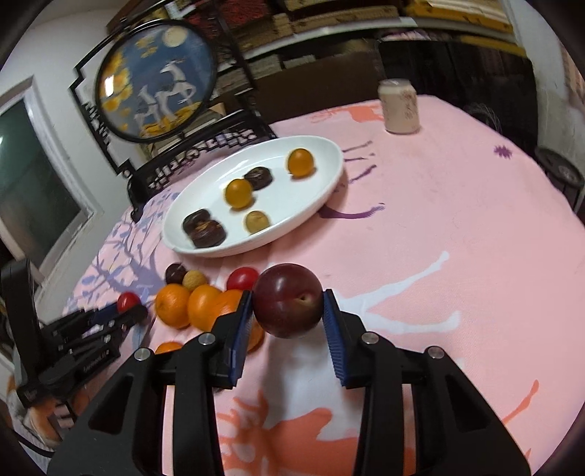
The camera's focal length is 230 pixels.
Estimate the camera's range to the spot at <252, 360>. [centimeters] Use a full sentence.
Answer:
The camera sees the spot at <252, 360> at a depth of 14.6 cm.
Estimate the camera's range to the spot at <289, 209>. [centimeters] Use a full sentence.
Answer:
The camera sees the spot at <289, 209> at a depth of 25.0 cm.
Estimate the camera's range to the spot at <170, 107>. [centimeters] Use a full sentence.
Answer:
The camera sees the spot at <170, 107> at a depth of 38.9 cm.
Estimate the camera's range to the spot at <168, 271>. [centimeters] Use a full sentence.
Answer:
The camera sees the spot at <168, 271> at a depth of 21.3 cm.
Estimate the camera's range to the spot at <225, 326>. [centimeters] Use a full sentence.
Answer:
The camera sees the spot at <225, 326> at a depth of 8.5 cm.
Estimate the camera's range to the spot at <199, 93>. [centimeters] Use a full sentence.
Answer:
The camera sees the spot at <199, 93> at a depth of 39.3 cm.
